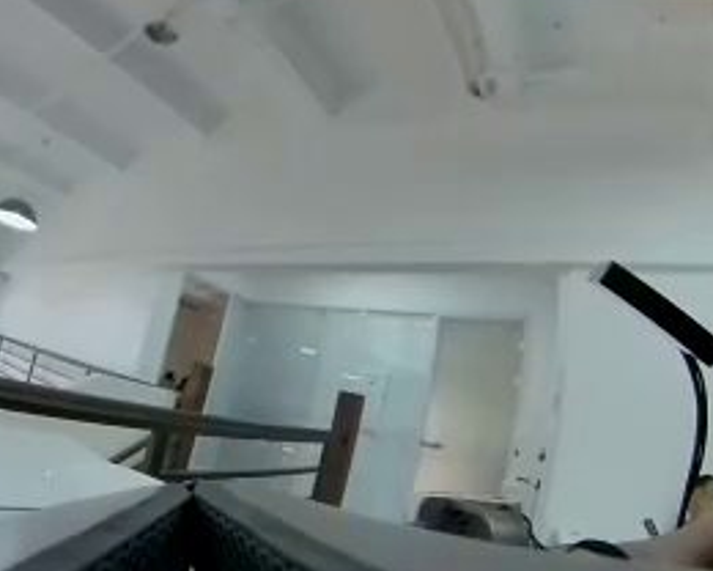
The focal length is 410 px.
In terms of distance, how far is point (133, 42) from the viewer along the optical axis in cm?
282.9

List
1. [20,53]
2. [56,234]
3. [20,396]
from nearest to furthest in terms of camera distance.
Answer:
[20,396]
[20,53]
[56,234]

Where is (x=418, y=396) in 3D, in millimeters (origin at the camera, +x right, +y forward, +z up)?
(684, 4581, -1172)

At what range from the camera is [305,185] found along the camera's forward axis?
3467 mm

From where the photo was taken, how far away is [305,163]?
11.604 feet

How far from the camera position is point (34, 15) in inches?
92.60

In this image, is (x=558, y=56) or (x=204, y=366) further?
(x=204, y=366)

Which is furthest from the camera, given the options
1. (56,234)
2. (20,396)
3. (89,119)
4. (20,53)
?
(56,234)

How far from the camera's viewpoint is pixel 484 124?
313.9 cm

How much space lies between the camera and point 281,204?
3489 mm

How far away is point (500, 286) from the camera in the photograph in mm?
4247

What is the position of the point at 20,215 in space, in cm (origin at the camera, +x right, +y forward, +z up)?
(-322.5, 311.7, 71.2)

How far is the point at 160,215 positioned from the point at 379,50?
8.577ft

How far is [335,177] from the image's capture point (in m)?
3.414

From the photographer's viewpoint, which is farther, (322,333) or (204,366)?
(322,333)

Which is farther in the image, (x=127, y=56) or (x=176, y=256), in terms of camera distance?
(x=176, y=256)

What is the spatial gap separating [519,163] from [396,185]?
0.892 meters

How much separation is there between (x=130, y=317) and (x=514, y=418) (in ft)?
13.577

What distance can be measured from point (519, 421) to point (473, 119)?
2.670 meters

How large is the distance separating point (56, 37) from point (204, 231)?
7.543ft

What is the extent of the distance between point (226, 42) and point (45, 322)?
4.169m

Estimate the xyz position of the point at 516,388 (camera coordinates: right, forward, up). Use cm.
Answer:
(163.6, 432.6, -100.8)

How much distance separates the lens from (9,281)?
469.0cm
